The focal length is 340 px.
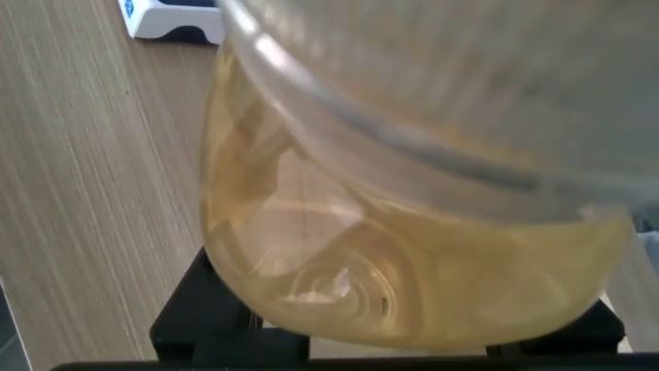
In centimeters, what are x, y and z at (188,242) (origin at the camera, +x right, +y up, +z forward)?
(-12.9, -5.5, 31.1)

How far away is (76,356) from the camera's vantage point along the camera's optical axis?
236 mm

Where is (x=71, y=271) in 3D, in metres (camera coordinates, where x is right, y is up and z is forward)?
(-0.193, -0.066, 0.251)

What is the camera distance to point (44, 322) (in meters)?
0.237

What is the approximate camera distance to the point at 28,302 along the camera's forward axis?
23.3cm

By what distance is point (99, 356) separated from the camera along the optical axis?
24.3cm

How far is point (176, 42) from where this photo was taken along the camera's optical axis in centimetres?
35.5

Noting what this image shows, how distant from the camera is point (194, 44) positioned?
1.211 feet

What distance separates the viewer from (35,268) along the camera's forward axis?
23.9cm

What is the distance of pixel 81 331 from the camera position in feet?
0.813

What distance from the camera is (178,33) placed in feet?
1.147
